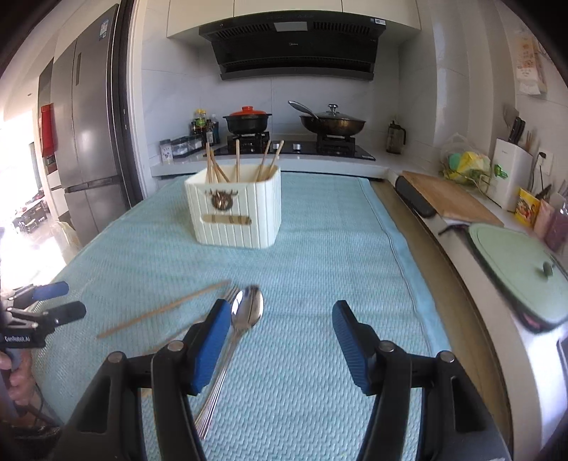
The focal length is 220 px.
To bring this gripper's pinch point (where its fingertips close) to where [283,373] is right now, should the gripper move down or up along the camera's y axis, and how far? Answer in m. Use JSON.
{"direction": "down", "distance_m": 0.098}

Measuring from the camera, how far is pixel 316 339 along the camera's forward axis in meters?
0.23

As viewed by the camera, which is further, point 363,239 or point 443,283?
point 363,239

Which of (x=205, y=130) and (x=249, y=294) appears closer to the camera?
(x=249, y=294)

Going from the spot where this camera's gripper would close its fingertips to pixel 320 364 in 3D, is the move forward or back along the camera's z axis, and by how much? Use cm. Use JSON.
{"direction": "forward", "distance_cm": 7.9}

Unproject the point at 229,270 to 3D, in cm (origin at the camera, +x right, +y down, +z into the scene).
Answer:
(-8.0, 4.0, 33.8)

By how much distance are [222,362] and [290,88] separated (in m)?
1.34

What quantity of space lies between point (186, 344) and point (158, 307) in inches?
9.63

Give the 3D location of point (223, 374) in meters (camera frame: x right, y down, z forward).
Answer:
(-0.061, 0.137, 0.198)

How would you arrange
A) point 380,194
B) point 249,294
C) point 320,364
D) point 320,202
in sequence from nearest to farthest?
point 320,364
point 249,294
point 320,202
point 380,194

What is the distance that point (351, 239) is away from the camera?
1.319 ft

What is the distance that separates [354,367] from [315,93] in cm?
135.3

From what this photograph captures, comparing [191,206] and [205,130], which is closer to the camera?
[191,206]

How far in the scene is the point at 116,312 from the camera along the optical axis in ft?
0.83

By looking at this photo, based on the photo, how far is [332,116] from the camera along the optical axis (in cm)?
79.5

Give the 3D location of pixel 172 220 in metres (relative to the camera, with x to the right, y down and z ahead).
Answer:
(-0.271, -0.064, 0.499)

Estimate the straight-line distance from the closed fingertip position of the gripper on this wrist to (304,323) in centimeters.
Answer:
14.4

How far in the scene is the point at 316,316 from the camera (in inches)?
10.42

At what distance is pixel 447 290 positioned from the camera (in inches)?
11.04

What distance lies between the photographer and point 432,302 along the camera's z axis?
0.26 m

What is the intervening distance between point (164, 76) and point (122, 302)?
1103 millimetres

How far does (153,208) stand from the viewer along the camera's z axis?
1.873 feet

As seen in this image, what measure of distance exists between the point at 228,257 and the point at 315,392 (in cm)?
26.0

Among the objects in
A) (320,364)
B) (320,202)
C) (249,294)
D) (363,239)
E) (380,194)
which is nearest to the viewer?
(320,364)

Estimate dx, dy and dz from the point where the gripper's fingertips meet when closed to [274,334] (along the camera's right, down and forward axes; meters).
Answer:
(-0.008, 0.069, 0.114)

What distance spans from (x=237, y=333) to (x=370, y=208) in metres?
0.46

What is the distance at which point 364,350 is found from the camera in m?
0.07
